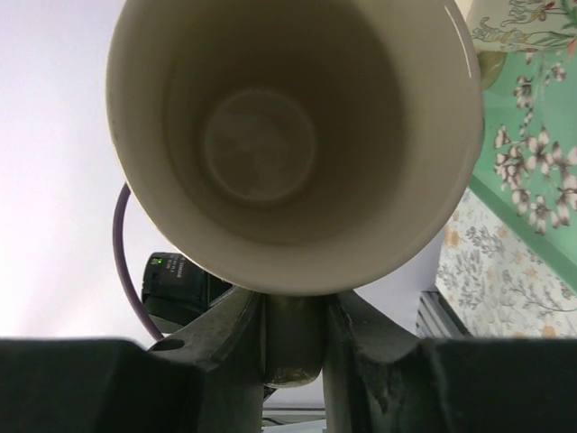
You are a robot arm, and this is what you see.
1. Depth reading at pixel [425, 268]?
The camera is separated from pixel [425, 268] by 29.6 in.
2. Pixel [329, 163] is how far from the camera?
Seen from the camera, pixel [329, 163] lies at a depth of 6.1 in.
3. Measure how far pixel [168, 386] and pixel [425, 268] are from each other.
Pixel [168, 386] and pixel [425, 268] are 30.1 in apart.
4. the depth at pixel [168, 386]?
The z-distance from the camera to pixel [168, 386] is 1.8 in.
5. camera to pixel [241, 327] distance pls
Measured from the camera, pixel [241, 327] is 3.3 in away.
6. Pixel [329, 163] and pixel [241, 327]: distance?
The 3D distance between pixel [329, 163] and pixel [241, 327] comes to 3.5 in.
